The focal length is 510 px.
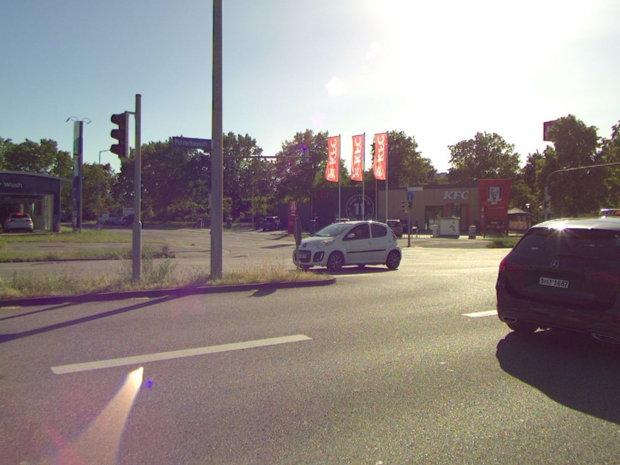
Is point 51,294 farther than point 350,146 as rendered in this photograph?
No

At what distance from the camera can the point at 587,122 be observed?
1953 inches

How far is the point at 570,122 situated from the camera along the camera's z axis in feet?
163

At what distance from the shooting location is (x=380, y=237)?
16.0m

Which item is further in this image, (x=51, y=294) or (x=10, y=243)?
(x=10, y=243)

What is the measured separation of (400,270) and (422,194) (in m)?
52.3

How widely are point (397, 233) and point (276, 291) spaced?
25.9 feet

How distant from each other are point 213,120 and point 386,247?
7.90 m

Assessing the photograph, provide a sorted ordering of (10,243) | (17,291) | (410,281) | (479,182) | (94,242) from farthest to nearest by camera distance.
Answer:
(479,182) > (94,242) > (10,243) > (410,281) > (17,291)

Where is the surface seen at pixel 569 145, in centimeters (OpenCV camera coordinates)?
(2385, -784, 4970)

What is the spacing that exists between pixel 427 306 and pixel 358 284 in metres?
2.41

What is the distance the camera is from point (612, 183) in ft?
188

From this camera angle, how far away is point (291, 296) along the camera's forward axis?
8.80 m

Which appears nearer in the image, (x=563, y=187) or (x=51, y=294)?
(x=51, y=294)

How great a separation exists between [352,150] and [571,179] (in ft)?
67.0

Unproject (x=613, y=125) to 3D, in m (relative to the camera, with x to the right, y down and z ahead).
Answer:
(32.50, -11.24, 58.17)

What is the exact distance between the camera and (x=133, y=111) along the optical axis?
913 cm

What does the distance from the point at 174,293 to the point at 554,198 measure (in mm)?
46969

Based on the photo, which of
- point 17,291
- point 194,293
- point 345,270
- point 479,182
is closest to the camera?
point 17,291

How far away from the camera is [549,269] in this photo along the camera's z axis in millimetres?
5612

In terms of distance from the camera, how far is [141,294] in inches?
335

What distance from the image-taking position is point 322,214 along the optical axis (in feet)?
219

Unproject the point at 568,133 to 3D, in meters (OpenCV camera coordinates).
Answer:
(24.01, -8.91, 50.02)
